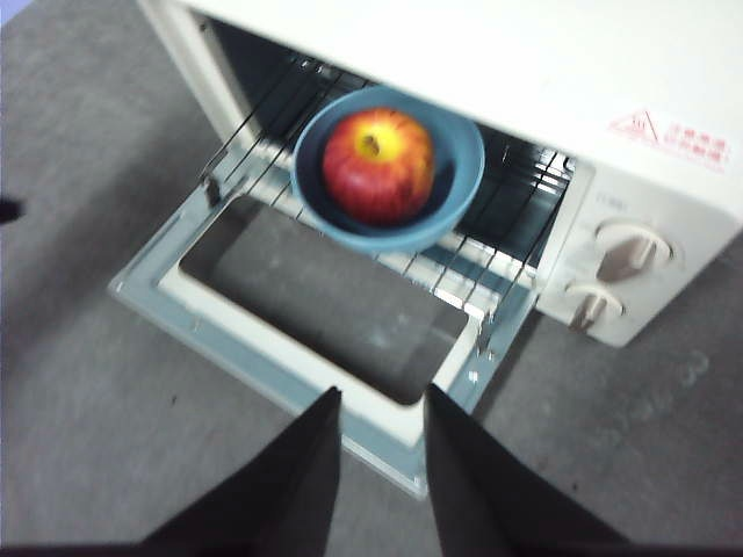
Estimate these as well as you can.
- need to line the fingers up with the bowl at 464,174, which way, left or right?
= right
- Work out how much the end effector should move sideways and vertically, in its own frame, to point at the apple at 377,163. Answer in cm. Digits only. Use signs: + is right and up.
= [-0.2, 2.4]
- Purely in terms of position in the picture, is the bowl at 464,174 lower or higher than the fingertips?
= higher
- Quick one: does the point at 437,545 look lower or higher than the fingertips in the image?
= lower
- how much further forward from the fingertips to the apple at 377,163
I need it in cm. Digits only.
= 20.5
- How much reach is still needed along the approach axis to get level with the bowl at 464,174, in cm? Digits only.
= 21.7
